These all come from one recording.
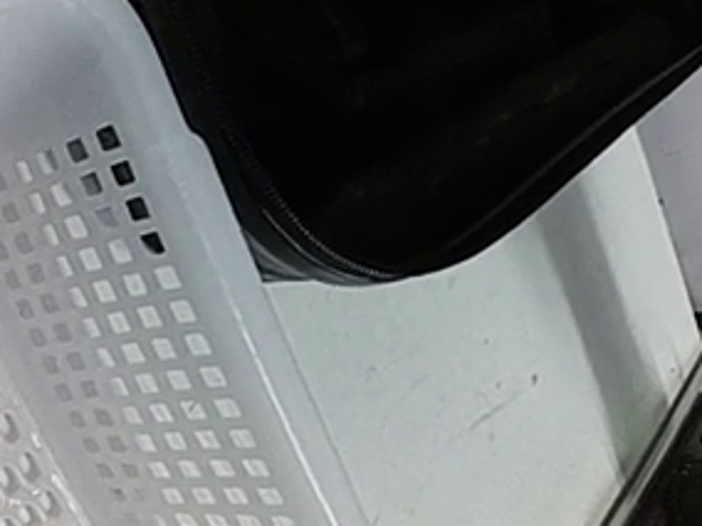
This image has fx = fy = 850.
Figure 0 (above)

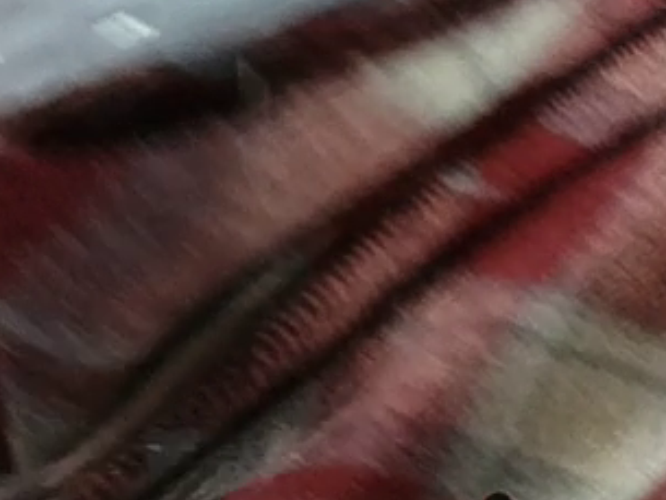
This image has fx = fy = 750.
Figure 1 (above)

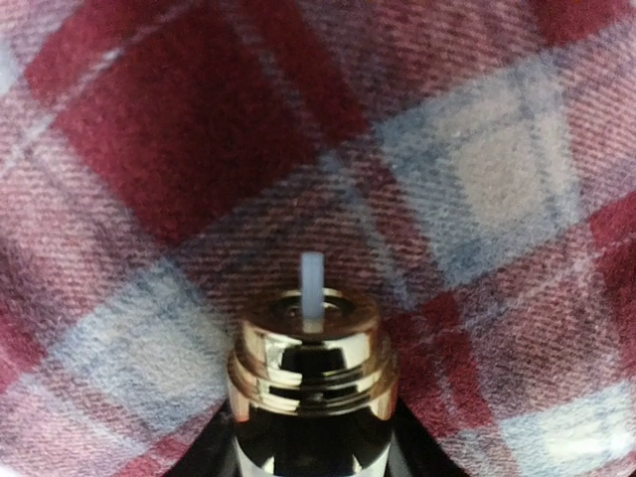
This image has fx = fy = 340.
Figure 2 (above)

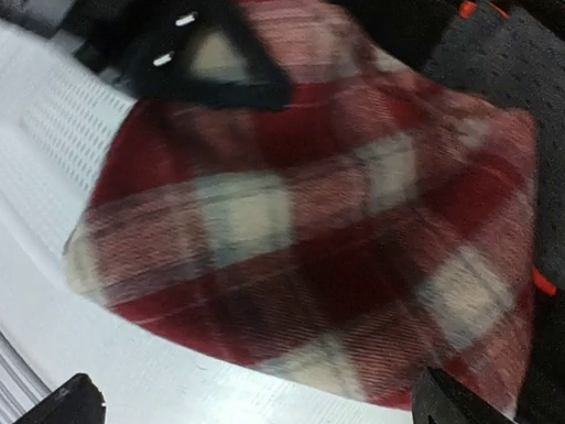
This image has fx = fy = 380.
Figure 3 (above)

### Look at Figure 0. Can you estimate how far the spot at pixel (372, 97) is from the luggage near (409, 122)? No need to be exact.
0.02 meters

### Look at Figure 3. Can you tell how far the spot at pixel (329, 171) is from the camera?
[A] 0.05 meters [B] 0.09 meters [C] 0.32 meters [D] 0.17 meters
[D]

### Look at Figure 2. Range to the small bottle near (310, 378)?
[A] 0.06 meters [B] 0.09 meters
[A]

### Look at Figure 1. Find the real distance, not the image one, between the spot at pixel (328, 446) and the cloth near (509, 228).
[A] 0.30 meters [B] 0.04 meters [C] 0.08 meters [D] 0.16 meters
[B]

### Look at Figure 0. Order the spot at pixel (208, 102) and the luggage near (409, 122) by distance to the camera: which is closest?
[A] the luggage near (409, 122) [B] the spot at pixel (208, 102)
[B]

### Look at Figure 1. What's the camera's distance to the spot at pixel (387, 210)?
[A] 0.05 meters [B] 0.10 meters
[B]

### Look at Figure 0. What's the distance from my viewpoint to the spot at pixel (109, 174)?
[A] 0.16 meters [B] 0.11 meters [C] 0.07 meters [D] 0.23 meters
[D]

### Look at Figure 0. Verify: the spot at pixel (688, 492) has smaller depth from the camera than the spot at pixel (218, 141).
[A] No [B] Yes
[A]

